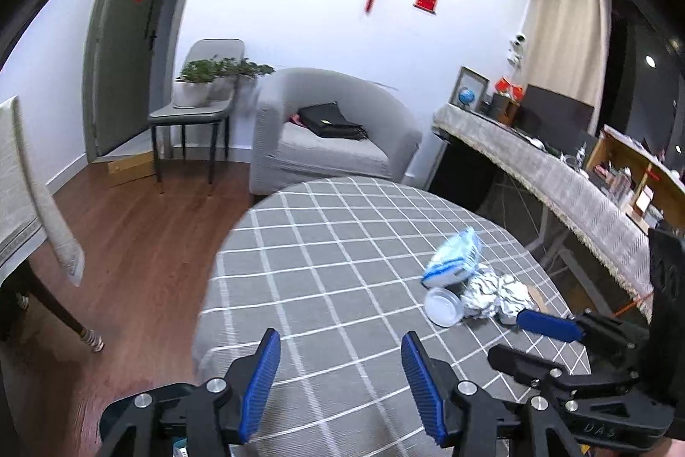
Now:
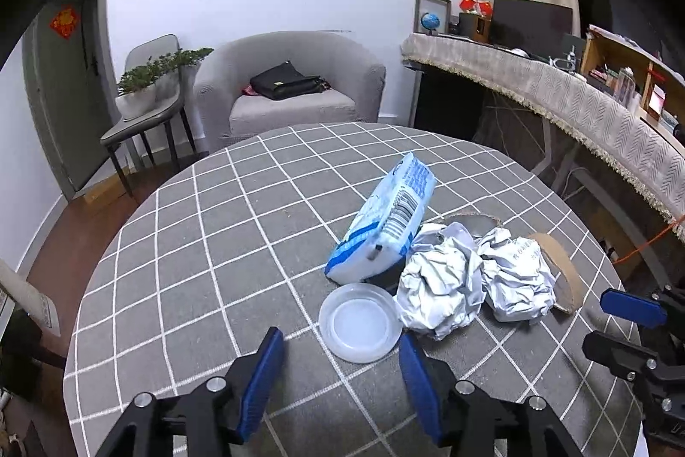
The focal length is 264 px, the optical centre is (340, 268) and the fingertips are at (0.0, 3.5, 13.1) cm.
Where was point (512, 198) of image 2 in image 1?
[512, 264]
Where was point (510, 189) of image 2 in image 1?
[510, 258]
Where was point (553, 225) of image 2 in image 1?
[536, 285]
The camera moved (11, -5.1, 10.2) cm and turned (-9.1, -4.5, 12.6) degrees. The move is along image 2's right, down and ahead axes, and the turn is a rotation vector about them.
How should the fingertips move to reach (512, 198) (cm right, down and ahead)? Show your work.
In image 1: (512, 264)
Lens distortion: too large to triangulate
Depth ≈ 21.7 cm
Right of the camera ≈ 17.2 cm
Down from the camera ≈ -7.0 cm
Offset = (right, down, depth) − fingertips = (17.2, -7.0, 21.7) − (0.0, 3.5, 13.1) = (17.2, -10.5, 8.6) cm
Between the fingers? no
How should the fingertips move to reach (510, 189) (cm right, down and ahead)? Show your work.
In image 1: (510, 258)
Lens distortion: too large to triangulate
Depth ≈ 22.8 cm
Right of the camera ≈ 18.0 cm
Down from the camera ≈ -8.4 cm
Offset = (right, down, depth) − fingertips = (18.0, -8.4, 22.8) − (0.0, 3.5, 13.1) = (18.0, -11.9, 9.7) cm
Between the fingers? no
